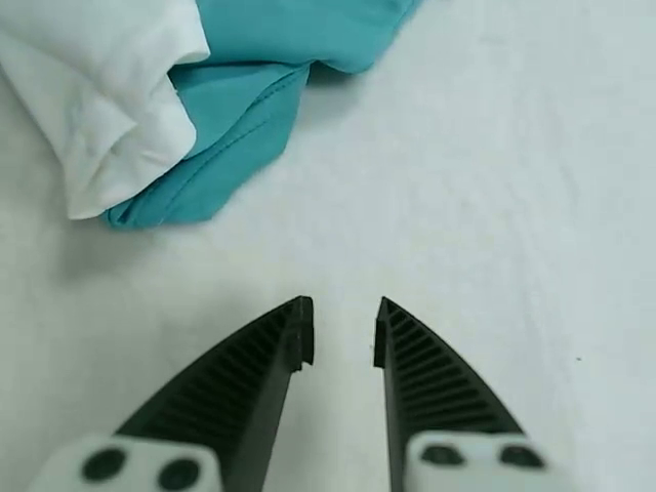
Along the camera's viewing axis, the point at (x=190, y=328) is 16.4 cm out.
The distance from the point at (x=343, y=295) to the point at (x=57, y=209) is 11.7 cm.
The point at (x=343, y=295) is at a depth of 16.6 cm.
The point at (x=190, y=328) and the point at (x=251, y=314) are 2.2 cm apart.
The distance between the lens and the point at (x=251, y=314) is 16.5 cm.
